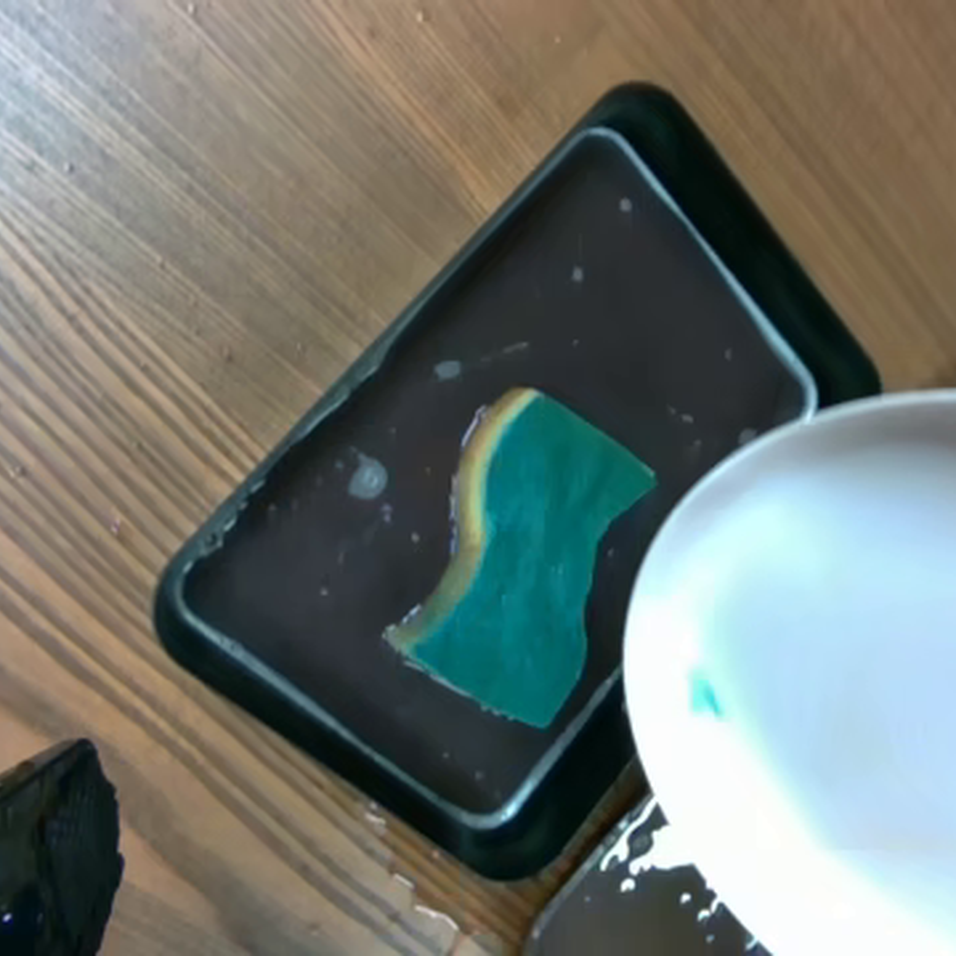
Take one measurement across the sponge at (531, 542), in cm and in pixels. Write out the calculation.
Real size ≈ 12.1 cm
Edge pixels: (466, 696), (584, 420)
Size in the image = √((584 - 466)² + (696 - 420)²) = 300 px
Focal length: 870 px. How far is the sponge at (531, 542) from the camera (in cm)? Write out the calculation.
Distance from the camera = focal length · real size / size in the image = 870 · 12.1 / 300 = 35.1 cm
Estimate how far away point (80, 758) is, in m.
0.091
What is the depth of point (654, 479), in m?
0.375
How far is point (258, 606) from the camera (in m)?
0.316
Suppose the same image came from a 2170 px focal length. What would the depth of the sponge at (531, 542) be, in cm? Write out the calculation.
Distance from the camera = focal length · real size / size in the image = 2170 · 12.1 / 300 = 87.5 cm
